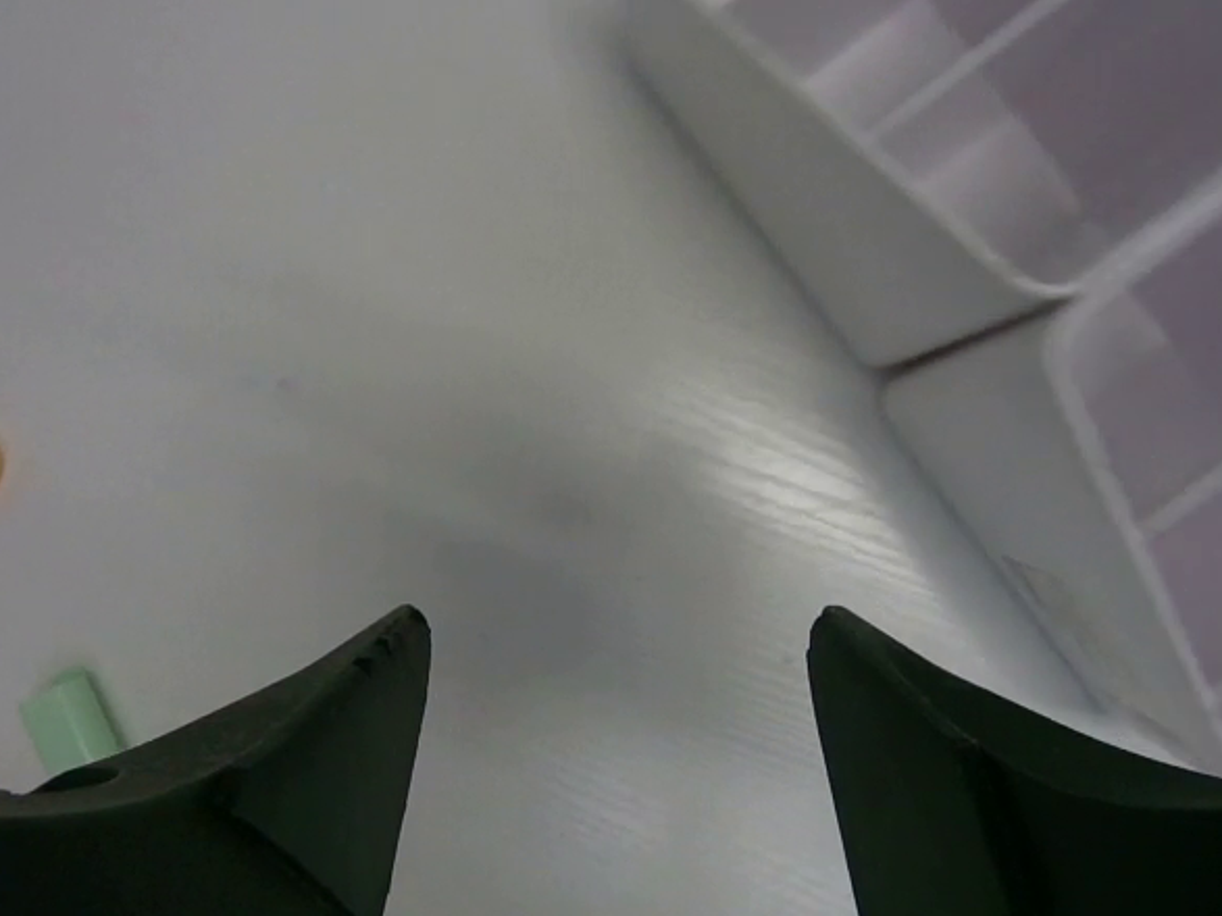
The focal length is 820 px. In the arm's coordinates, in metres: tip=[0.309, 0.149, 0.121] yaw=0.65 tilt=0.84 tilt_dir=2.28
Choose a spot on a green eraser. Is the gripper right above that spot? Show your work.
Green eraser: at (75, 717)
Spot straight below the gripper: (647, 563)
Offset right in the picture ≈ -0.201 m
Offset up in the picture ≈ -0.052 m
Picture right, in the arm's axes = (cos(yaw), sin(yaw)) = (cos(0.65), sin(0.65)) = (0.796, 0.605)
Picture up, in the arm's axes = (-sin(yaw), cos(yaw)) = (-0.605, 0.796)
Move = offset right · picture right + offset up · picture up = -0.201 · (0.796, 0.605) + (-0.052) · (-0.605, 0.796) = (-0.129, -0.163) m
Goal = tip + move = (0.309, 0.149) + (-0.129, -0.163) = (0.180, -0.014) m
Distance to move = √((-0.129)² + (-0.163)²) = 0.208 m
Lined up (within 0.02 m)? 0.208 ≥ 0.02, so no
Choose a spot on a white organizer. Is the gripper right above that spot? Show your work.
White organizer: at (869, 223)
Spot straight below the gripper: (647, 563)
Offset right in the picture ≈ 0.056 m
Offset up in the picture ≈ 0.085 m
Picture right, in the arm's axes = (cos(yaw), sin(yaw)) = (cos(0.65), sin(0.65)) = (0.796, 0.605)
Picture up, in the arm's axes = (-sin(yaw), cos(yaw)) = (-0.605, 0.796)
Move = offset right · picture right + offset up · picture up = 0.056 · (0.796, 0.605) + 0.085 · (-0.605, 0.796) = (-0.007, 0.102) m
Goal = tip + move = (0.309, 0.149) + (-0.007, 0.102) = (0.302, 0.251) m
Distance to move = √((-0.007)² + 0.102²) = 0.102 m
Lined up (within 0.02 m)? 0.102 ≥ 0.02, so no
